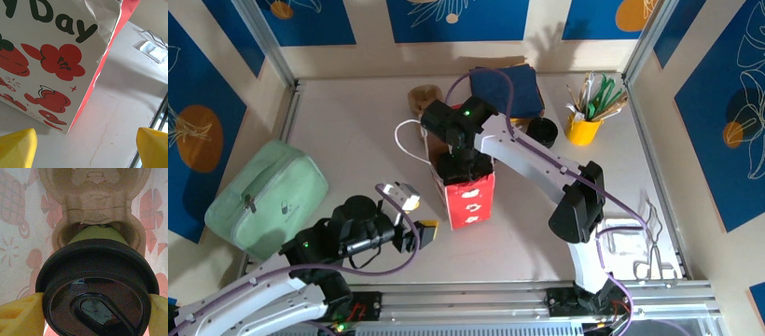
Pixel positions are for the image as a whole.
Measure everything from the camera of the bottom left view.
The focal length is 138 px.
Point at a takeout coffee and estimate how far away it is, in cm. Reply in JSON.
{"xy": [97, 287], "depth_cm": 7.8}
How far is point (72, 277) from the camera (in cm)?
7.4
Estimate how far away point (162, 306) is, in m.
0.07
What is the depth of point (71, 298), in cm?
8.2
